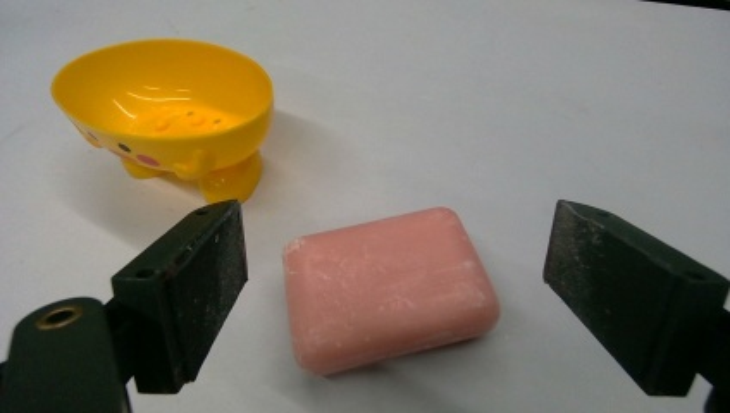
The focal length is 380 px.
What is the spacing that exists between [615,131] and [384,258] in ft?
0.573

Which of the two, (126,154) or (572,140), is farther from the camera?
(572,140)

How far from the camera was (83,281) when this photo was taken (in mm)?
180

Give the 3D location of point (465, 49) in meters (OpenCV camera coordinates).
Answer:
(0.078, -0.121, 0.288)

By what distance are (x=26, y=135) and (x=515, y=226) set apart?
320 mm

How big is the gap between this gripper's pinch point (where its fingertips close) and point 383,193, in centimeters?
9.2

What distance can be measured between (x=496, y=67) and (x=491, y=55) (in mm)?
17

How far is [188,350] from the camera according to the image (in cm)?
6.9

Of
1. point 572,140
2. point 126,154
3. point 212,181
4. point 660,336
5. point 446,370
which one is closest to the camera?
point 660,336

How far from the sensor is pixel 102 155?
0.777 ft

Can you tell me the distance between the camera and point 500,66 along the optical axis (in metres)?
0.271

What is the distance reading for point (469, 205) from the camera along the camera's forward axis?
0.195m

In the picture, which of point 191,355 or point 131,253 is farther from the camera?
point 131,253

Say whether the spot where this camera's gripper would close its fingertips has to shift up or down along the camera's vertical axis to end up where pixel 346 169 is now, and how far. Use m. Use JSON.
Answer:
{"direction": "up", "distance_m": 0.028}

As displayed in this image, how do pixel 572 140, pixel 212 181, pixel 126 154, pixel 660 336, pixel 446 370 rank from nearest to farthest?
pixel 660 336 → pixel 446 370 → pixel 126 154 → pixel 212 181 → pixel 572 140

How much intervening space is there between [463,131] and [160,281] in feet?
0.658

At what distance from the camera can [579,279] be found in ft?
0.277

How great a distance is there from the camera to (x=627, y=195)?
193mm

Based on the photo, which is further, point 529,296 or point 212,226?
point 529,296

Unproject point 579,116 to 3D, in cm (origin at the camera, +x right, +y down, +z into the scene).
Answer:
(13.5, -5.6, 23.3)

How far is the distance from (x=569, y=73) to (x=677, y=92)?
0.066 metres

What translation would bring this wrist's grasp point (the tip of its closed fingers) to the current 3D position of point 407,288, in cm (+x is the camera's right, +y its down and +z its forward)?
(0.7, 2.4, 2.5)

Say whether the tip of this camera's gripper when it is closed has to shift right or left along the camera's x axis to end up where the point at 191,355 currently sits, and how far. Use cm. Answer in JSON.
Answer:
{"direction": "left", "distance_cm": 4.1}

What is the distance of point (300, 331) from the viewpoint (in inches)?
5.16

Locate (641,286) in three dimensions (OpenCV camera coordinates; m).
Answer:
(0.051, 0.015, 0.069)

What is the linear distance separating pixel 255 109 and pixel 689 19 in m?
0.346

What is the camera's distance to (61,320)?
2.42 inches
